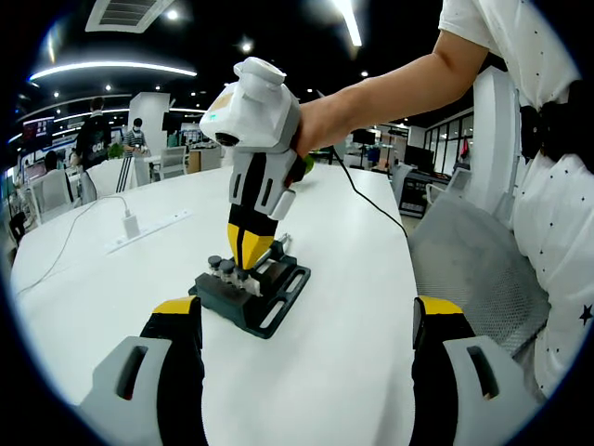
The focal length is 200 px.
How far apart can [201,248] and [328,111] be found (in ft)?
1.09

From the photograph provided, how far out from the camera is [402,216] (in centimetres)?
279.7

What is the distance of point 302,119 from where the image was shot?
0.18 metres

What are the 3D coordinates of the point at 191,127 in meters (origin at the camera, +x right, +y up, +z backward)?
(-3.808, 3.024, -5.380)

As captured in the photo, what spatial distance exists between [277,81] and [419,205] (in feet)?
10.32

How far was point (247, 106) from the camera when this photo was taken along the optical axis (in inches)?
4.97

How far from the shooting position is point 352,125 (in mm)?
189

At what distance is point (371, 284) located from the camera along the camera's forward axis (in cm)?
29.8

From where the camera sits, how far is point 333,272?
325 mm

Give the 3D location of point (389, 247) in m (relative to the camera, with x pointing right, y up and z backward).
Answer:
(0.200, -0.072, -0.424)

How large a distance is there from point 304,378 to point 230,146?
230mm

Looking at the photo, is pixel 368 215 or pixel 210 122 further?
pixel 368 215

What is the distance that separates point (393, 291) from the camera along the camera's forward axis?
282mm

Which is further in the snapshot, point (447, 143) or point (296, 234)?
point (447, 143)

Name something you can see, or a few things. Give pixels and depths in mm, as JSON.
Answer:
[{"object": "dark grey vise", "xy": [264, 300], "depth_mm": 229}, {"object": "white power strip", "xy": [149, 229], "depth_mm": 388}]

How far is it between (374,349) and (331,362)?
0.179ft

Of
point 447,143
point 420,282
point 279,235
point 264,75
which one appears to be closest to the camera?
point 264,75

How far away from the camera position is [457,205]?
0.33m
